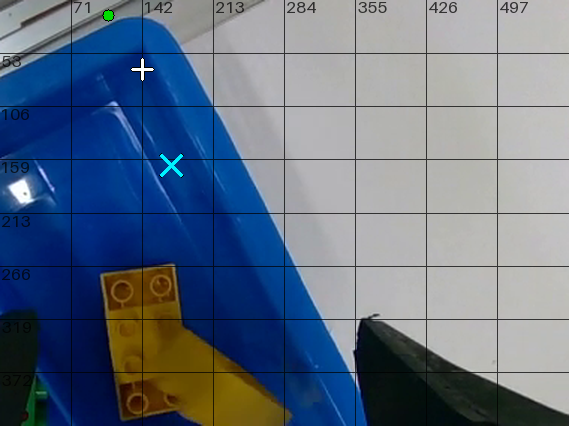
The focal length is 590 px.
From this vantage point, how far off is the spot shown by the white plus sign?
19.3 centimeters.
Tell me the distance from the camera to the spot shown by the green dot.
26.2 centimeters.
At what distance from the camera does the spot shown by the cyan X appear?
23.0 centimeters.
